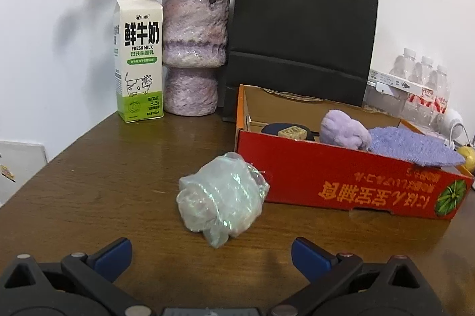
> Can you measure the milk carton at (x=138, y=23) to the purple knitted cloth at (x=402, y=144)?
16.4 inches.
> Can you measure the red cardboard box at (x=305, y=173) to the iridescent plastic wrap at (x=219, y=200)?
3.8 inches.
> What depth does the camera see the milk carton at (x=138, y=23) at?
12.9 inches.
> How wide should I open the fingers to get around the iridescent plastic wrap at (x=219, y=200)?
2.7 inches.
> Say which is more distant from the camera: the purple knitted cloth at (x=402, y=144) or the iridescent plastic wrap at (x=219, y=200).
The purple knitted cloth.
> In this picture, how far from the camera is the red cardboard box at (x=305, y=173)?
8.5 inches.
